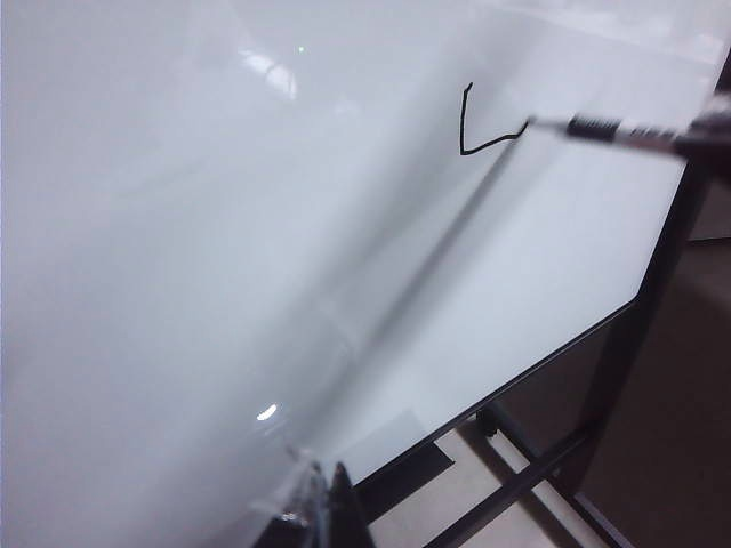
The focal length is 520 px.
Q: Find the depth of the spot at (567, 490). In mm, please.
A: 1109mm
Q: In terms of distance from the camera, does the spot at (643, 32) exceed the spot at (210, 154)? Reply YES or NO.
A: YES
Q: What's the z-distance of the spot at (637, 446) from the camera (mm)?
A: 1211mm
